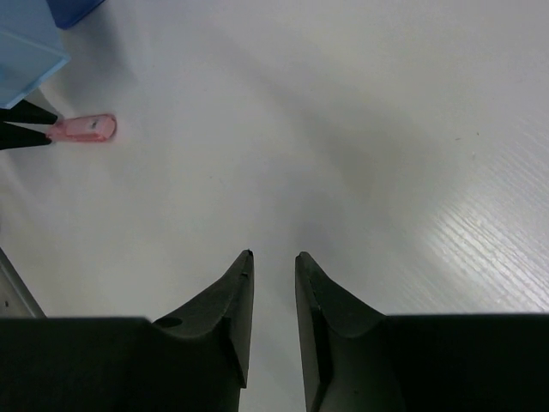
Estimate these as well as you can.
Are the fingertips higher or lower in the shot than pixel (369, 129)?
Lower.
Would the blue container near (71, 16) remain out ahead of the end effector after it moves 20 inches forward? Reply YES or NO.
NO.
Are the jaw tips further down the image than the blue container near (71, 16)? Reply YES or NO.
YES.
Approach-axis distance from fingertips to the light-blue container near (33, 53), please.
5.0 inches.
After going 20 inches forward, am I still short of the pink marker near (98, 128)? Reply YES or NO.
NO.
